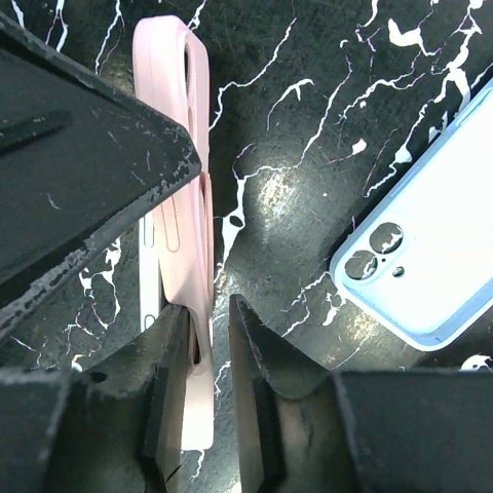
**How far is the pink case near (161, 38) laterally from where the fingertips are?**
1.2 cm to the left.

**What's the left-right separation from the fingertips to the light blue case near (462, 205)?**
12.0 cm to the right.

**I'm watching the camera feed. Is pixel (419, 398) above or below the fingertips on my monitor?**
Below.

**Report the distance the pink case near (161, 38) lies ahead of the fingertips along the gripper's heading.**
3.3 cm.

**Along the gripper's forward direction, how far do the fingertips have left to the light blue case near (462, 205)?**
5.6 cm.

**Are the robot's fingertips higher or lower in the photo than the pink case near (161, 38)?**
Lower.

